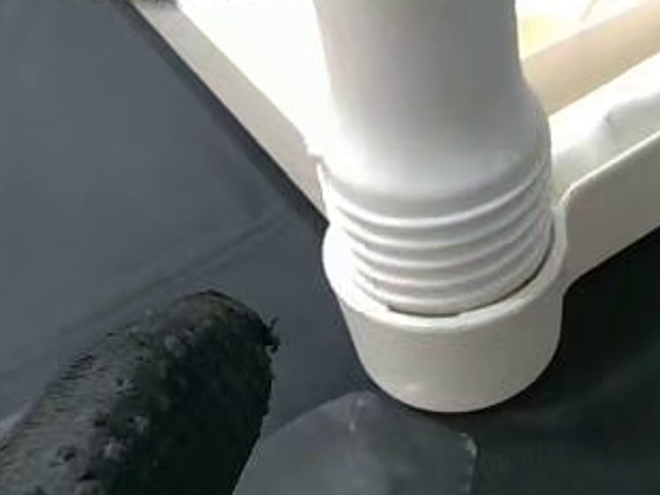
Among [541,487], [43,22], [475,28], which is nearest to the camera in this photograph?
[475,28]

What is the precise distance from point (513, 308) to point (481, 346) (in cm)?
1.3

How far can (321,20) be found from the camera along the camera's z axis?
0.157 m

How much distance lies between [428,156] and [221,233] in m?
0.138

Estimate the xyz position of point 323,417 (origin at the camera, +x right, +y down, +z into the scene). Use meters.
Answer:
(-0.001, 0.046, 0.241)

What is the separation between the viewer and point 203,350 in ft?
0.281

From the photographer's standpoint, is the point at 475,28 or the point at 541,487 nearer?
the point at 475,28

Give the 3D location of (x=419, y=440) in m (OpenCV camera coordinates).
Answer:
(0.024, 0.051, 0.229)

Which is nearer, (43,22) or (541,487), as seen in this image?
(541,487)

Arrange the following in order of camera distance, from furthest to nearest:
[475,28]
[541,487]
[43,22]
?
[43,22] → [541,487] → [475,28]

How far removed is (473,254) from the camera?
0.181m

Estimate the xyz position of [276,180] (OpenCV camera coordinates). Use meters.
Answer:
(-0.018, -0.023, 0.306)

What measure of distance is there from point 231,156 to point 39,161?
75 mm

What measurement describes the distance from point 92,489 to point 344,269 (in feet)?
0.472

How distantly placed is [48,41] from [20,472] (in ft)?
1.189

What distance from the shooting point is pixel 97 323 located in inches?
10.96

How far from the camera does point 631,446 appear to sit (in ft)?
0.710

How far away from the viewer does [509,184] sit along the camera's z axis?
17.1 centimetres

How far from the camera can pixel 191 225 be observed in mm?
300

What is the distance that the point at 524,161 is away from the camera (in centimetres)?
17.1

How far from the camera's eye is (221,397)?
87mm

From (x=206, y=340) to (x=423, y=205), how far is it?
0.302 ft
